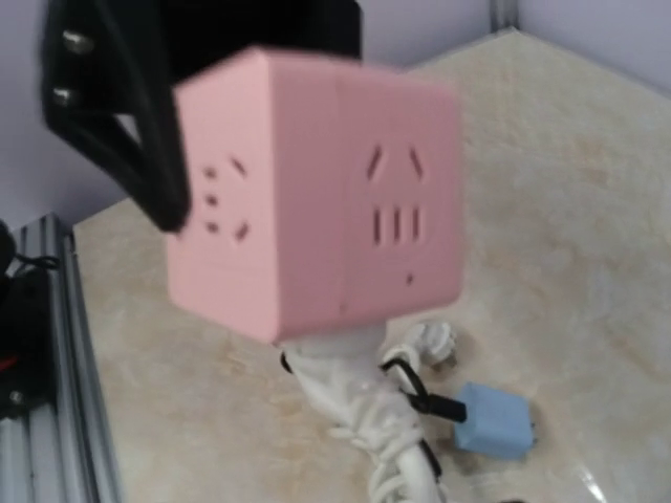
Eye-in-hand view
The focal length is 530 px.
Operator: Range to point [20, 351]? (Unit: centimetres) Round it.
Robot: 48 centimetres.
Operator: Work out how far point [515, 357] is from point [20, 351]. (Unit: centimetres) Round it.
Robot: 45 centimetres.
Operator: Which sits closer to the camera, point [622, 182] or point [515, 357], in this frame?
Robot: Point [515, 357].
Operator: Tell me if point [495, 305] is farther away than point [223, 191]. (yes/no)
Robot: Yes.
